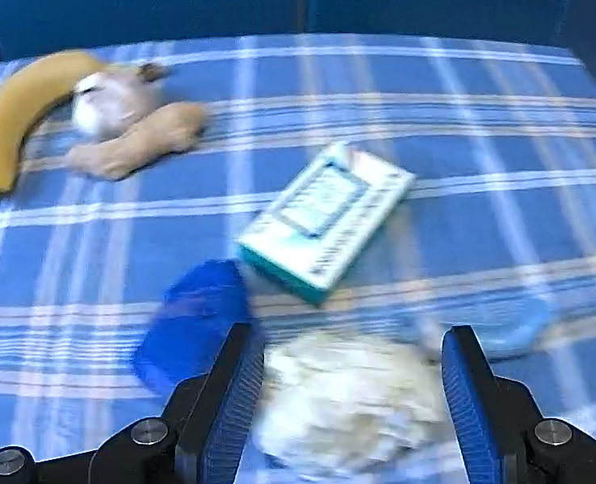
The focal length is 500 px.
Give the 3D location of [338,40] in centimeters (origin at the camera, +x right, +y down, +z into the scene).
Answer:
(3.1, -16.5, 38.3)

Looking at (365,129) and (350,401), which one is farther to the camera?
(365,129)

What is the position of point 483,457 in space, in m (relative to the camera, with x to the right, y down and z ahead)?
(0.032, 0.040, 0.079)

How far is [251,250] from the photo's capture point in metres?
0.24

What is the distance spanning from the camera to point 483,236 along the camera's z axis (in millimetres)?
263

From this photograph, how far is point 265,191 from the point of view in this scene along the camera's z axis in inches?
11.15

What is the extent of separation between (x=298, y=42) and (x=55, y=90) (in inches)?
7.70

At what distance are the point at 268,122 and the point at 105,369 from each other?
0.18m

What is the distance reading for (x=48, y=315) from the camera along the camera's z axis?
0.23 m

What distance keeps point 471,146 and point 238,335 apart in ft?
0.79

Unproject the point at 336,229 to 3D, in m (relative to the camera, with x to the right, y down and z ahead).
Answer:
(0.019, -0.006, 0.243)

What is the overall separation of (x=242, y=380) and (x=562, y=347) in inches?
7.32

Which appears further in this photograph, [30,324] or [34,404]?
[30,324]

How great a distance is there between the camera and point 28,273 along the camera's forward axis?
0.813 ft

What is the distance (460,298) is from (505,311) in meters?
0.03

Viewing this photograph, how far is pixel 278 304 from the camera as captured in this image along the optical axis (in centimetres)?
23.9

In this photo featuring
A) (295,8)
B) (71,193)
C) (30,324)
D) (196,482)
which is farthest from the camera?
(295,8)

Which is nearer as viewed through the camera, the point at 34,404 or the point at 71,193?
the point at 34,404

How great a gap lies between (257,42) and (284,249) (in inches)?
8.62

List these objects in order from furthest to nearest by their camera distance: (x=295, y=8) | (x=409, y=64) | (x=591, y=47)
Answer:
(x=591, y=47) > (x=295, y=8) > (x=409, y=64)

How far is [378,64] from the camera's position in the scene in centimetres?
36.1

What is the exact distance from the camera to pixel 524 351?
0.705 ft

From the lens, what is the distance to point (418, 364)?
179 mm
